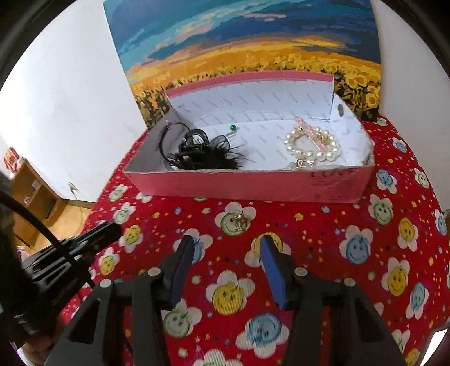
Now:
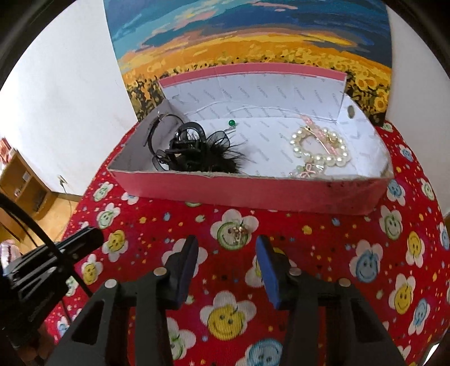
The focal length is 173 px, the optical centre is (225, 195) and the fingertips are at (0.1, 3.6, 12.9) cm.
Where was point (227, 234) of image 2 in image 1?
[229, 222]
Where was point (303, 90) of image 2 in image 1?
[296, 94]
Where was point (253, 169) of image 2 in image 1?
[252, 167]
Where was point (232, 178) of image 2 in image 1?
[230, 173]
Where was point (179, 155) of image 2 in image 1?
[187, 157]
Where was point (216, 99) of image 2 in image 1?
[217, 107]
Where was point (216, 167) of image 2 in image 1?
[218, 167]
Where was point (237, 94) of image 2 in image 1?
[237, 101]
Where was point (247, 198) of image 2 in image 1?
[246, 191]
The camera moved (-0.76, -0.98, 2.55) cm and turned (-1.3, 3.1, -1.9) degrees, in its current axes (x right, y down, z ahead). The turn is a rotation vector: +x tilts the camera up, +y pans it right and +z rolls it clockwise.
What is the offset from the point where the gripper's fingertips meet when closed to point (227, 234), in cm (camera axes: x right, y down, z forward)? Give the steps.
Same point in image 1: (229, 222)
Lens distortion: small
With the camera's turn undone = (229, 222) rotated by (1.3, -3.1, 1.9) degrees = (219, 218)
Shift in y = 218 − 234 = -16 px
Pixels from centre = 218 − 195 = 23 px
Depth = (focal length × move down − pixels from centre × move ahead) ÷ shift = (173 × (-0.98) − 23 × 2.55) ÷ (-16) = (-169.54 − 58.65) ÷ (-16) = -228.19 ÷ (-16) = 14.3 cm
Right of the camera = (x − centre x) × depth ÷ focal length = (227 − 225) × 14.3 ÷ 173 = 0.2 cm
Down from the camera = (y − centre y) × depth ÷ focal length = (234 − 195) × 14.3 ÷ 173 = 3.2 cm
From the fingertips = (right, down, depth) − fingertips = (0.2, 3.2, 14.3) − (0.1, 3.6, 12.9) = (0.1, -0.4, 1.4) cm
If I closed now, would that point be between the fingertips? maybe
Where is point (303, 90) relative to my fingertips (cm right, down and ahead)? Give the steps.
Same point in image 1: (296, 94)
Lens distortion: too large to triangulate
Estimated depth ≈ 18.3 cm
Right of the camera ≈ 10.5 cm
Down from the camera ≈ -14.0 cm
From the fingertips = (right, down, depth) − fingertips = (10.5, -14.0, 18.3) − (0.1, 3.6, 12.9) = (10.4, -17.6, 5.4) cm
If I closed now, would that point be between the fingertips? no
